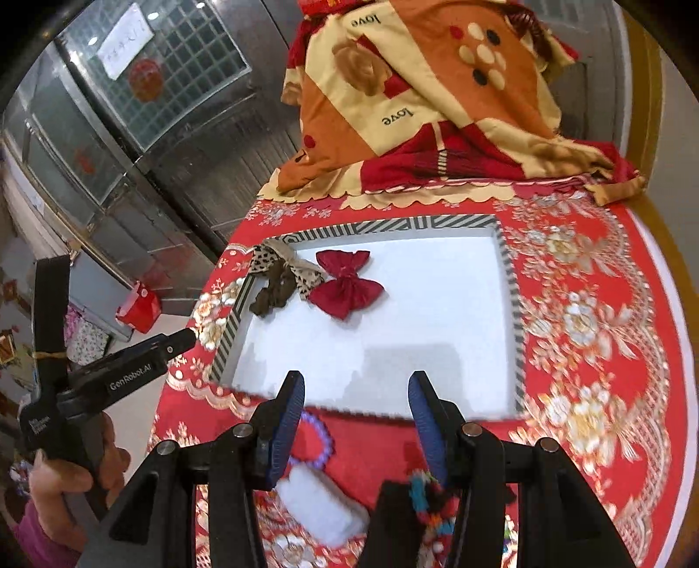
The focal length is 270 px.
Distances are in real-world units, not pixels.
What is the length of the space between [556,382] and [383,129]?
1.557 ft

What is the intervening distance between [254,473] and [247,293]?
326mm

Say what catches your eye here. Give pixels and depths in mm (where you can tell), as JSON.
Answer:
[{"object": "brown scrunchie", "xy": [280, 280], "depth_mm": 359}, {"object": "purple bead bracelet", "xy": [321, 437]}, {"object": "red bow", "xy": [347, 284], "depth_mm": 307}, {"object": "white block", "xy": [323, 503], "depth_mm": 178}]

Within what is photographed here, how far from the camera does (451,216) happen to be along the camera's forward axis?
29.2 centimetres

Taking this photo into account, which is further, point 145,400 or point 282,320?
point 145,400

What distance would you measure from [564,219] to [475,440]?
1.221ft

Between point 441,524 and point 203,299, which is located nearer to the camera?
point 441,524

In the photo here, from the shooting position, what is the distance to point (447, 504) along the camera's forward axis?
6.95 inches

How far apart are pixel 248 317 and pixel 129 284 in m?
2.66

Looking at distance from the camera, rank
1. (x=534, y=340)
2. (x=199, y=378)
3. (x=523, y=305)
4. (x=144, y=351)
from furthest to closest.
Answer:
(x=199, y=378) > (x=523, y=305) > (x=534, y=340) > (x=144, y=351)

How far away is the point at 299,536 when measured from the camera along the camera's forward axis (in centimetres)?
19.7

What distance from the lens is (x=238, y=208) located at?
3.177 ft

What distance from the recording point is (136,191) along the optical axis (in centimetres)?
80.4

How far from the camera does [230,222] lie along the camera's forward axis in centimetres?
105.0

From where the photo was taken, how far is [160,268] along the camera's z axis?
1532 millimetres

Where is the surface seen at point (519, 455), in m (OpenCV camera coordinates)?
(0.053, 0.046, 0.064)

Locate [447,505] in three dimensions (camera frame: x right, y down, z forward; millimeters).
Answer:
(81, 167, 176)

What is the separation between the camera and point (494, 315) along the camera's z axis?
253mm
